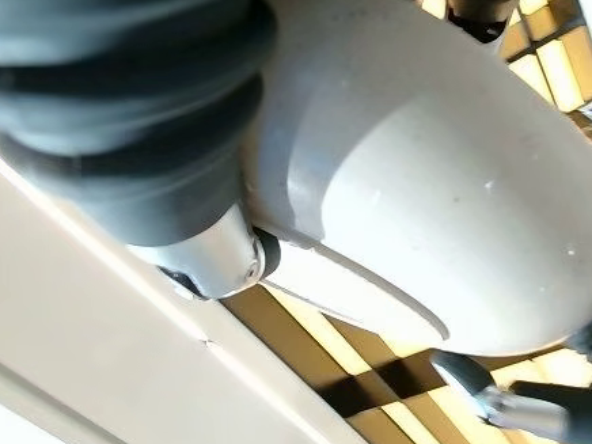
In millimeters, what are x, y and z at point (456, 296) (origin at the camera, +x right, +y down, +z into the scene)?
(32, 15, 82)

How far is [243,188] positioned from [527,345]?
0.070 m

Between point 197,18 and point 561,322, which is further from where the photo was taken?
point 561,322

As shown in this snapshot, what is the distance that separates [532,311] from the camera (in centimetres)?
8.3

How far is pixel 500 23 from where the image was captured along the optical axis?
0.323 ft

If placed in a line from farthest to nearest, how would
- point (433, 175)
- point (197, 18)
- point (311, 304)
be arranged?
point (311, 304)
point (433, 175)
point (197, 18)

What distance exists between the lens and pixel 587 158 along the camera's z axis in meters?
0.080

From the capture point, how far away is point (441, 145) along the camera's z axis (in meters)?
0.070

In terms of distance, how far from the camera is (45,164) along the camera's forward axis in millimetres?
59

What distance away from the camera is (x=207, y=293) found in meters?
0.090

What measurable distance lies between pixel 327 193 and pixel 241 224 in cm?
1.7

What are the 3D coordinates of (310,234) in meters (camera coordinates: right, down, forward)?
(0.003, 0.002, 0.082)

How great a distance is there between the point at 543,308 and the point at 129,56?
84 millimetres

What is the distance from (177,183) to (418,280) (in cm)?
4.8

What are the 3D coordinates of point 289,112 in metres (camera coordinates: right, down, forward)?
(-0.001, -0.018, 0.073)

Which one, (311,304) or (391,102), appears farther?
(311,304)

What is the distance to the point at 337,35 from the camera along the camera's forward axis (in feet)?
0.227

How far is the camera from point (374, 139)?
0.071 m

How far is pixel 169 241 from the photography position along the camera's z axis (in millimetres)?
72

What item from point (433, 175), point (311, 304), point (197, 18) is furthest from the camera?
point (311, 304)

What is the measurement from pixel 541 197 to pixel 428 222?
2.1 cm

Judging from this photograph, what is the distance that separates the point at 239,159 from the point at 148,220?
1.8cm

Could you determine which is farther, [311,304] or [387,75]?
[311,304]
